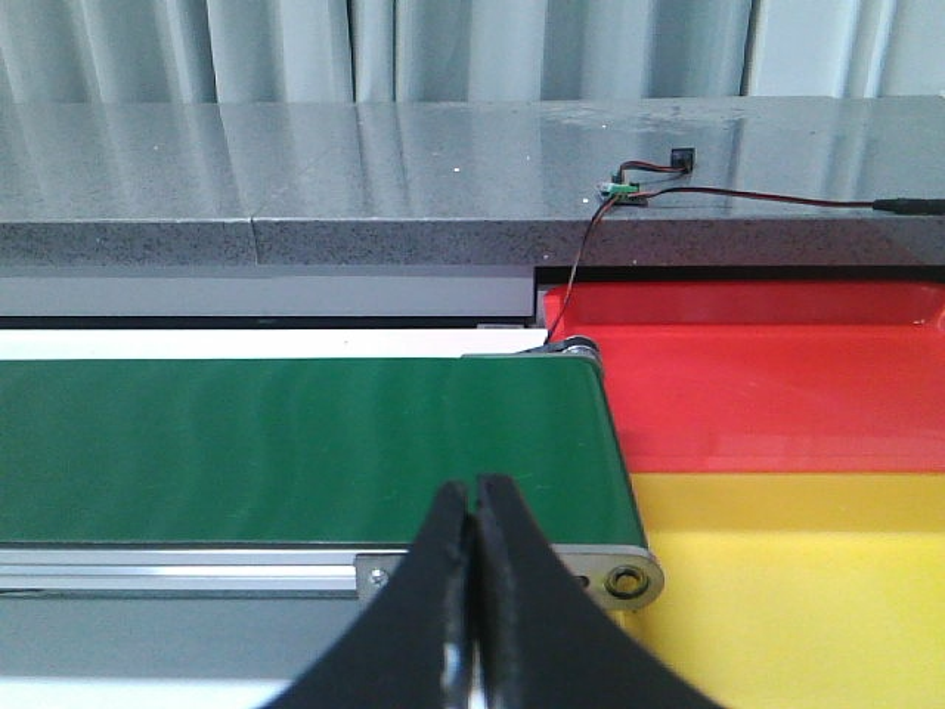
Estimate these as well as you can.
Q1. Give the vertical distance between the gripper's pointing direction and the yellow tray located at x=798, y=590 in the hand-mounted camera view.
1. 0.16 m down
2. 0.16 m up
A1. 1

Q2. whats the distance to the red tray located at x=768, y=386 from the gripper fingers
1. 0.44 m
2. 0.71 m
A2. 1

Q3. Is the yellow tray located at x=798, y=590 on the gripper's right or left side?
1. left
2. right
A3. 2

Q4. How far is the yellow tray located at x=798, y=590 in front of your fingers, counting only the gripper's forward direction?
1. 0.18 m
2. 0.09 m
A4. 1

